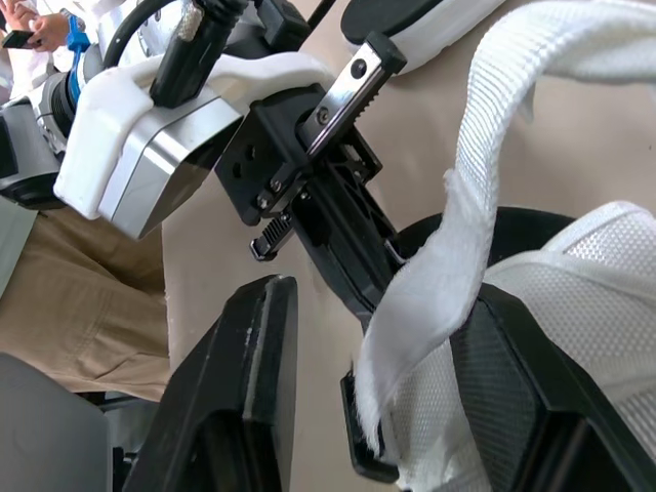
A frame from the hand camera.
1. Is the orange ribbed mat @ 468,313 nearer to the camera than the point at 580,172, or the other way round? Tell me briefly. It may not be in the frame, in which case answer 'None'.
None
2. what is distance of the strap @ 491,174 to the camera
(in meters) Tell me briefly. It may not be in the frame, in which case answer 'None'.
The strap @ 491,174 appears at a camera distance of 0.069 m.
